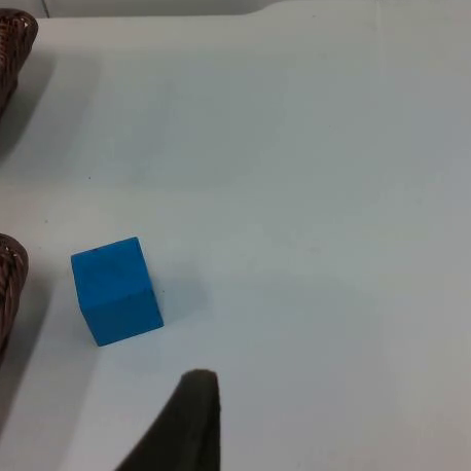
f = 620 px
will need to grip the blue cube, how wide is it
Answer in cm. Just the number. 5.0
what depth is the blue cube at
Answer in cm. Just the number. 41.7
